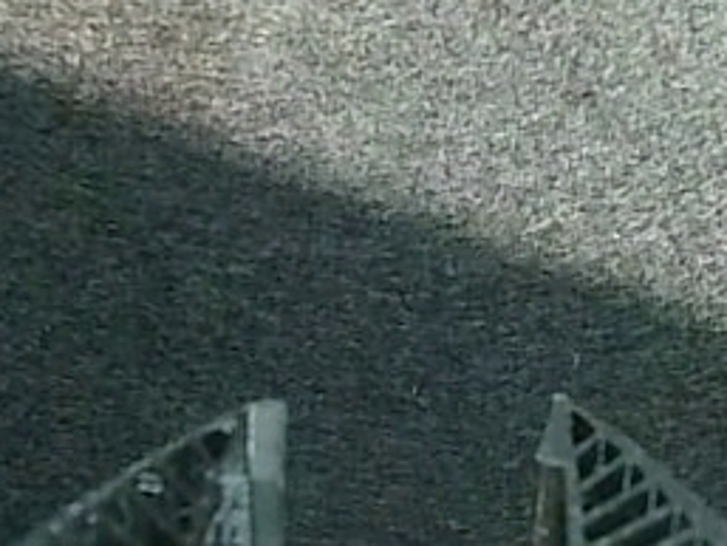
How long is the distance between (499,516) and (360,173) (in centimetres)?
5.2

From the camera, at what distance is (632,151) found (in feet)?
0.57

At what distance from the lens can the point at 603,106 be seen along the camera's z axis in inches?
6.86

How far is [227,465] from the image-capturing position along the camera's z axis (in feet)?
0.40

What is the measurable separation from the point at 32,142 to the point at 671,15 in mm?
89

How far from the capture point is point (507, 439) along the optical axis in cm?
18.2

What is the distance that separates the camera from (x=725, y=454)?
0.18 m

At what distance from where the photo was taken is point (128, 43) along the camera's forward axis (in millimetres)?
174

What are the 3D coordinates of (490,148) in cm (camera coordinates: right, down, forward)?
(1.7, -1.7, 17.5)

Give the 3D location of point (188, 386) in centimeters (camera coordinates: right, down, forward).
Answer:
(-2.5, 1.6, 18.2)

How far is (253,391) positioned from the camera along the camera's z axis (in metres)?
0.18

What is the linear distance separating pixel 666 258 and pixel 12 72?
9.3cm

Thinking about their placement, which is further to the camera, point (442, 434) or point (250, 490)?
point (442, 434)

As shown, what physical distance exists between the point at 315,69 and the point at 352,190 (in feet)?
0.06

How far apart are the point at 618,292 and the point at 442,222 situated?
0.03 m

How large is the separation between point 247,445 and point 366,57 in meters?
0.07

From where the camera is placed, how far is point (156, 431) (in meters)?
0.18

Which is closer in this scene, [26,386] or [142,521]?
[142,521]

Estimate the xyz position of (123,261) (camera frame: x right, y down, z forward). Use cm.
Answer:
(-3.3, -0.2, 17.9)

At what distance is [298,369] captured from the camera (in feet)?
0.59

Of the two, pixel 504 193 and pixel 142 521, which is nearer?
pixel 142 521
